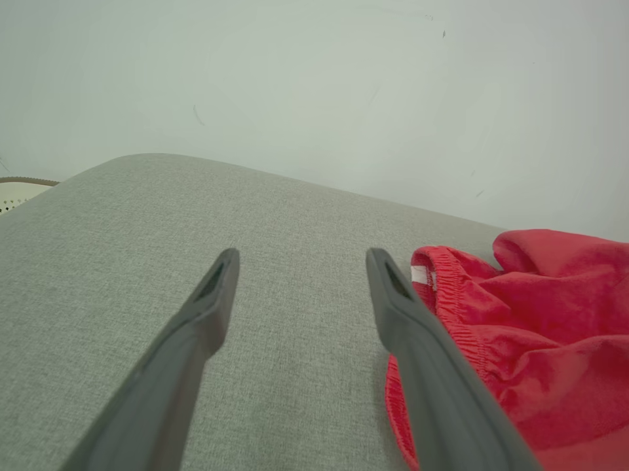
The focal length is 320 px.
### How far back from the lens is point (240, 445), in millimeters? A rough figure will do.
152 millimeters

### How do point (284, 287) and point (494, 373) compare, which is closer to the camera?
Point (494, 373)

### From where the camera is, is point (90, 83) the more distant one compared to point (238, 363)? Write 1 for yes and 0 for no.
1

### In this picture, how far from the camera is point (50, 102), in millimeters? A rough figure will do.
552 millimeters

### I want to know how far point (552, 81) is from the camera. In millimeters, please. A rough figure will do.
510 millimeters

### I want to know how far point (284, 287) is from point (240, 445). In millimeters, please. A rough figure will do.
106 millimeters

